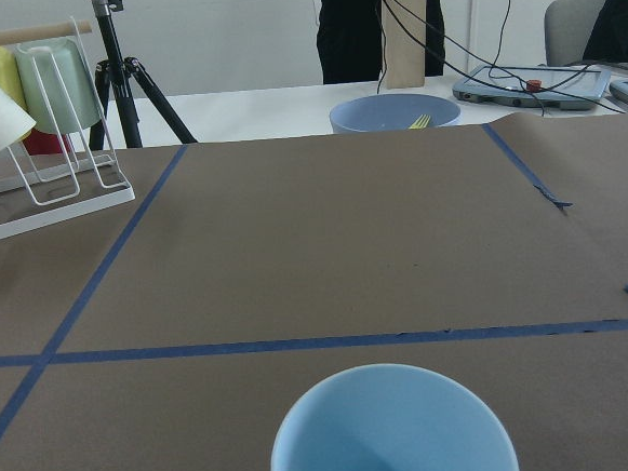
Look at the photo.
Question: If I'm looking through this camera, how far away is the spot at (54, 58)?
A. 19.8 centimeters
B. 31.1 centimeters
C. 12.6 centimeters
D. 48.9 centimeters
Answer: D. 48.9 centimeters

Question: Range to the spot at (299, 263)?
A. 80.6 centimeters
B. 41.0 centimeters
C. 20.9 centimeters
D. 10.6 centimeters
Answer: B. 41.0 centimeters

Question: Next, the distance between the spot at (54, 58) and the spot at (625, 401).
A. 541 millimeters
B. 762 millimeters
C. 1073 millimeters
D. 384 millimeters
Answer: A. 541 millimeters

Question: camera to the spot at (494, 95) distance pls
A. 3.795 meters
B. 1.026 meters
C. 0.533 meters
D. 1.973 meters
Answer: B. 1.026 meters

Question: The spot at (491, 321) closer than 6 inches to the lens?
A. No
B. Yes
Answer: A. No

